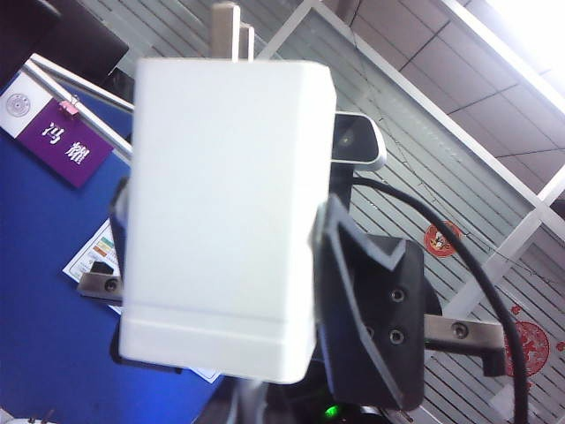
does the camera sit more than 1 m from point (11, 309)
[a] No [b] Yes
a
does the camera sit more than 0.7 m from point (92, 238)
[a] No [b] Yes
a
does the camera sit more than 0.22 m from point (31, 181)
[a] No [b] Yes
b
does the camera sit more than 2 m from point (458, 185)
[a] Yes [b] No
b
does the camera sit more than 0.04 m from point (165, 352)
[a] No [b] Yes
b
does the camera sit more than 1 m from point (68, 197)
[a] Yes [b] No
b
